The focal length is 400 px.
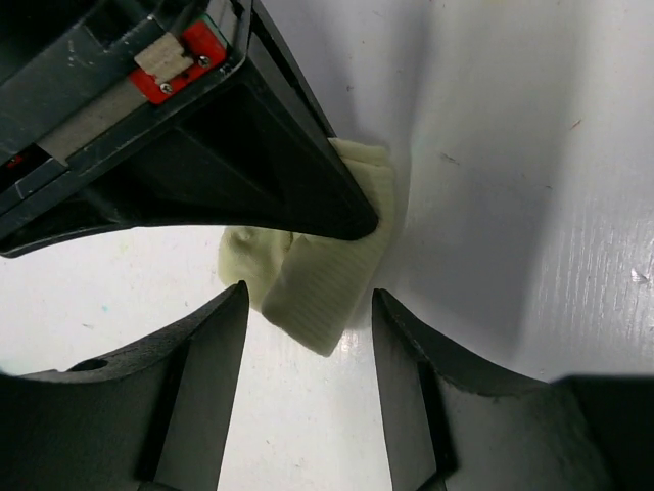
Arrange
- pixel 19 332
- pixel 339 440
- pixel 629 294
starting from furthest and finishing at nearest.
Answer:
pixel 19 332 → pixel 339 440 → pixel 629 294

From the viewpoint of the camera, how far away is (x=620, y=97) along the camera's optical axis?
11.5 centimetres

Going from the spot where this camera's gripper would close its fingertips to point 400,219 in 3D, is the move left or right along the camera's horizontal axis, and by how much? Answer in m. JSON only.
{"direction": "right", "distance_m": 0.035}

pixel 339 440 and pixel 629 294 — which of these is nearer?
pixel 629 294

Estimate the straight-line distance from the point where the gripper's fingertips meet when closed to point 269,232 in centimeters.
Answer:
3.4

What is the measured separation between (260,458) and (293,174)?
0.578 ft

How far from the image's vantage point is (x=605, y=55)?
11.6 cm

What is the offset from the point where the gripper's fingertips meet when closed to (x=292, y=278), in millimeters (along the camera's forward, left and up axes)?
(6, 7, 6)

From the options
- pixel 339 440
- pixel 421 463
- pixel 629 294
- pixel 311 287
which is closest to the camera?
pixel 421 463

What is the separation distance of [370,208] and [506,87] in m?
0.060

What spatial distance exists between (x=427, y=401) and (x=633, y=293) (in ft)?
0.310

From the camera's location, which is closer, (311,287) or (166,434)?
(166,434)

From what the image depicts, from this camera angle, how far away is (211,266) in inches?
8.66

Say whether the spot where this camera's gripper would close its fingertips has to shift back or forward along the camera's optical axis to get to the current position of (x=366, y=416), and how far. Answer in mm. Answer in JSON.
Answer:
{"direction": "forward", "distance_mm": 32}

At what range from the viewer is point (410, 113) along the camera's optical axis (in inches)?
5.86

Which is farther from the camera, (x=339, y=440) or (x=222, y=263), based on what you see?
(x=339, y=440)

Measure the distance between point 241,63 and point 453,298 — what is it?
111mm

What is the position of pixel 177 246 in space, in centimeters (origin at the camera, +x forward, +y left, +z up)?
(23.3, 8.7, 0.1)

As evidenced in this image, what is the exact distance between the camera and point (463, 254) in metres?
0.147

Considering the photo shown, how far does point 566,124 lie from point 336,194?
75 mm

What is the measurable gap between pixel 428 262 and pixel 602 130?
0.228ft

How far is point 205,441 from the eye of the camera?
0.100 m

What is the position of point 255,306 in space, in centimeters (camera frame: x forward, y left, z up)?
(17.3, 3.0, -2.5)

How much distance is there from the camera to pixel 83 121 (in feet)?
0.281

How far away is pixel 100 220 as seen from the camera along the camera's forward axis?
0.394 feet

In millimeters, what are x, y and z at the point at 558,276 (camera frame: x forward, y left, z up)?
(131, -77, -9)

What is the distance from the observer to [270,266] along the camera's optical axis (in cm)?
16.7
